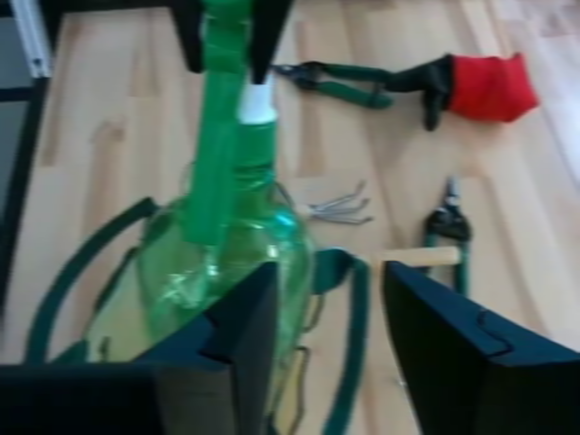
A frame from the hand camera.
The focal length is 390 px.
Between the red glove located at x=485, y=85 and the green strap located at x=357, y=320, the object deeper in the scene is the red glove.
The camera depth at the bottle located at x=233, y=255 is 5.9 in.
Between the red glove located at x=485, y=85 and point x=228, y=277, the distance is 15.4 in.
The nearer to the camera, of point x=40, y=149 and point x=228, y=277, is point x=228, y=277.
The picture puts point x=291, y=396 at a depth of 13.3 in.
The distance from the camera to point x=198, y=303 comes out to 6.1 in.
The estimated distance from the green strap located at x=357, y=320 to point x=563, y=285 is 10.4 in.
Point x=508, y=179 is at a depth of 16.5 in.
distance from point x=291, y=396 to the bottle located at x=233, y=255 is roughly 9.3 in
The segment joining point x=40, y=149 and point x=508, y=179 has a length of 20.3 in.
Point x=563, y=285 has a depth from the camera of 14.6 in.
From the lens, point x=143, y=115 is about 18.0 in away.
